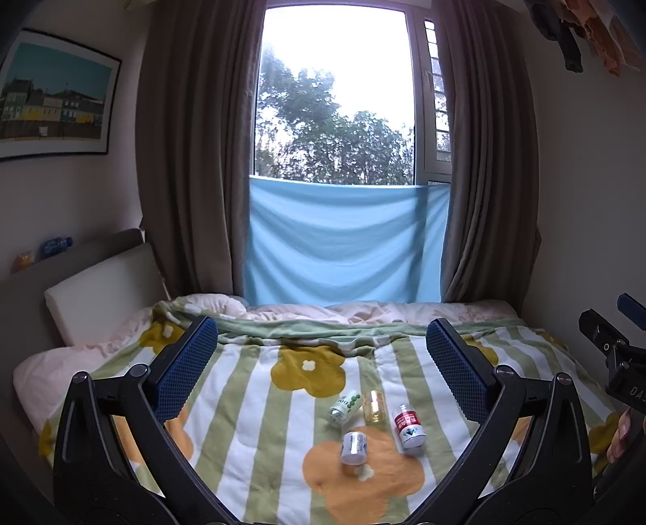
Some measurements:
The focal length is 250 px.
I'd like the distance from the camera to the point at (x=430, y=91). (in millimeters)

1073 millimeters

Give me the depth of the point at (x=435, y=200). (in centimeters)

121.9 centimeters

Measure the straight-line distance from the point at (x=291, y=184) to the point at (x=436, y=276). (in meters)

0.947 meters

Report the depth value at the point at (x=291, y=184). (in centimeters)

120.0 centimeters

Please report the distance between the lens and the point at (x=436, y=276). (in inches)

51.9 inches

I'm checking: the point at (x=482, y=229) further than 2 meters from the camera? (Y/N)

N

